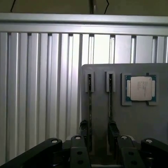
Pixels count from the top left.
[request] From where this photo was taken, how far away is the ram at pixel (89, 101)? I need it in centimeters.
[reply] It's about 24.4 cm away.
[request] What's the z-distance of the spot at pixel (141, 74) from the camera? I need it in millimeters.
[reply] Close to 247 mm.
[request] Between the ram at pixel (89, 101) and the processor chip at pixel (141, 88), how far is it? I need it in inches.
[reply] approx 3.6 in
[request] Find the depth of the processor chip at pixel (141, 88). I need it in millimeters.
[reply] The depth is 235 mm.
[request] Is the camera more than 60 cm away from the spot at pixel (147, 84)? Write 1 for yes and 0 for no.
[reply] 0
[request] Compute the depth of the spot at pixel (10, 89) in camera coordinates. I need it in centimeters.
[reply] It's about 27.0 cm away.
